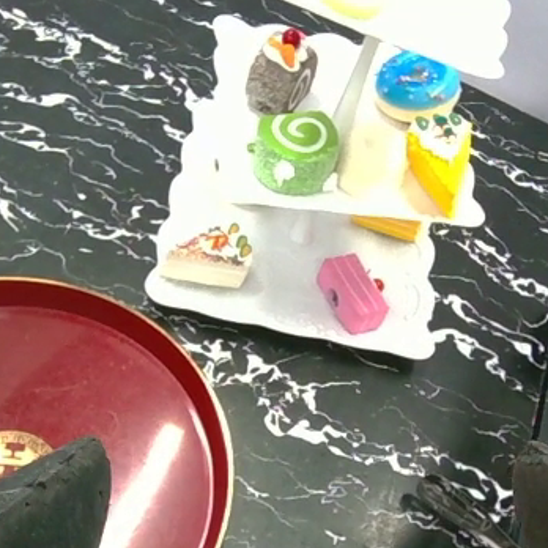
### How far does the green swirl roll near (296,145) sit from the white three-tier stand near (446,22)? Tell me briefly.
About 5 inches, straight-line.

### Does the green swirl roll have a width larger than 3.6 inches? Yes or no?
no

